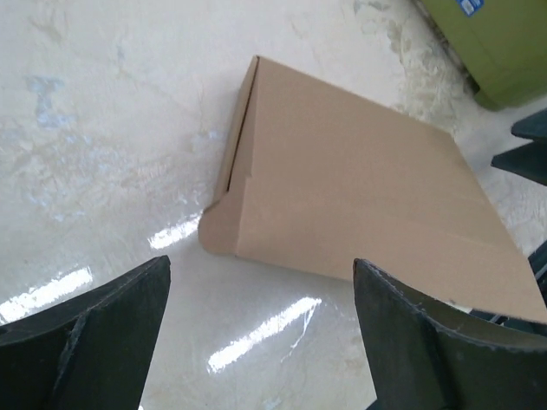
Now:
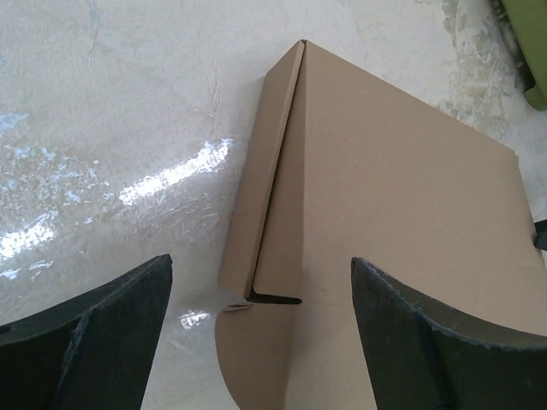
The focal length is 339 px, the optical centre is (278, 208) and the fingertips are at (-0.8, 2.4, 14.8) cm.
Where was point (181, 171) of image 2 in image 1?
[178, 153]
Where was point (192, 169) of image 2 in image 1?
[186, 152]
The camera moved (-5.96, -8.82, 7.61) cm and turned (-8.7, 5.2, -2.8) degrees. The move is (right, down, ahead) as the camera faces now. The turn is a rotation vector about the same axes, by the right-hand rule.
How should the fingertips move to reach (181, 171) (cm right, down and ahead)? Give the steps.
In image 1: (178, 153)
Lens distortion: small
Corrected for the turn = (178, 153) rotated by (8.7, -5.2, 2.8) degrees = (143, 90)
Shift in y = 90 - 171 = -81 px
Pixels from centre = 90 - 208 = -118 px
Depth = (focal length · move down - pixels from centre · move ahead) / shift = (339 · (-8.82) - (-118) · 7.61) / (-81) = (-2989.98 - (-897.98)) / (-81) = -2092 / (-81) = 25.8 cm
Right of the camera = (x - centre x) · depth / focal length = (181 - 278) · 25.8 / 339 = -7.4 cm
Down from the camera = (y - centre y) · depth / focal length = (171 - 208) · 25.8 / 339 = -2.8 cm
Offset = (right, down, depth) - fingertips = (-7.4, -2.8, 25.8) - (-0.8, 2.4, 14.8) = (-6.6, -5.2, 11.0) cm
Would closing now pinch that exact spot? no
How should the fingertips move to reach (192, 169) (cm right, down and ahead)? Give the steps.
In image 1: (186, 152)
Lens distortion: small
Corrected for the turn = (186, 152) rotated by (8.7, -5.2, 2.8) degrees = (152, 89)
Shift in y = 89 - 169 = -80 px
Pixels from centre = 89 - 208 = -119 px
Depth = (focal length · move down - pixels from centre · move ahead) / shift = (339 · (-8.82) - (-119) · 7.61) / (-80) = (-2989.98 - (-905.59)) / (-80) = -2084.39 / (-80) = 26.1 cm
Right of the camera = (x - centre x) · depth / focal length = (192 - 278) · 26.1 / 339 = -6.6 cm
Down from the camera = (y - centre y) · depth / focal length = (169 - 208) · 26.1 / 339 = -3.0 cm
Offset = (right, down, depth) - fingertips = (-6.6, -3.0, 26.1) - (-0.8, 2.4, 14.8) = (-5.8, -5.4, 11.3) cm
Would closing now pinch that exact spot? no
